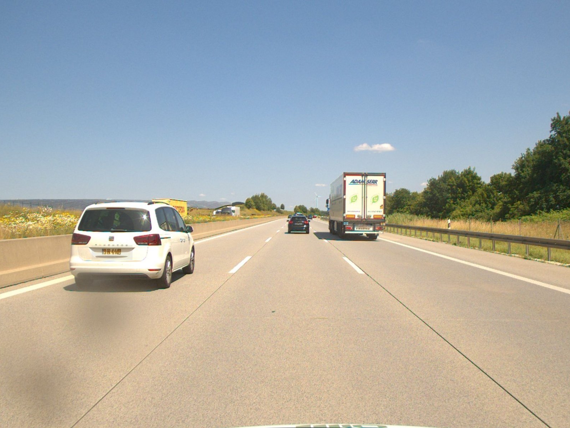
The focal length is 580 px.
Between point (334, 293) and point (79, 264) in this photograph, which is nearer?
point (79, 264)

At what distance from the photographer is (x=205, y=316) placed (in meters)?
8.57

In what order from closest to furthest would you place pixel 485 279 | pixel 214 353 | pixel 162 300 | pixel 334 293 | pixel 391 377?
pixel 391 377 < pixel 214 353 < pixel 162 300 < pixel 334 293 < pixel 485 279

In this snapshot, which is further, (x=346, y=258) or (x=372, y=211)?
(x=372, y=211)

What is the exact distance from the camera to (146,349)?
21.3 feet

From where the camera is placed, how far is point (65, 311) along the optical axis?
29.6ft

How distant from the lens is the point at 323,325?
788cm

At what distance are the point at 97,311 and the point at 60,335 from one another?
5.52 feet

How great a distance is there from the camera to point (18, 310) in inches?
356

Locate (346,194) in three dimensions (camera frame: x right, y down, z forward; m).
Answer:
(3.65, -1.08, 34.09)

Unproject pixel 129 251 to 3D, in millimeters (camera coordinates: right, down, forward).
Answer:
(-2434, 558, 9111)

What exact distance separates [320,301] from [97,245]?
3.85 m

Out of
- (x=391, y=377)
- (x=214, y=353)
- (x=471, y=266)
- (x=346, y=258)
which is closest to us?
(x=391, y=377)

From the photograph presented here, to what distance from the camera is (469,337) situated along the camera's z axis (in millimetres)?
7180

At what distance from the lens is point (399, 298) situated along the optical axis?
1047 cm

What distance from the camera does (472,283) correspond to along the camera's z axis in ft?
42.4

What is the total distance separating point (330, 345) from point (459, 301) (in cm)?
427

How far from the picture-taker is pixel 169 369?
5669mm

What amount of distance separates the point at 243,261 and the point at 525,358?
1336cm

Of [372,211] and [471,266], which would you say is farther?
[372,211]

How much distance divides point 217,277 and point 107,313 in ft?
17.1

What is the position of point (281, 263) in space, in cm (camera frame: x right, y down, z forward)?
(-10, 145, 1787)

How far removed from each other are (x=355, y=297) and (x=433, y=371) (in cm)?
489
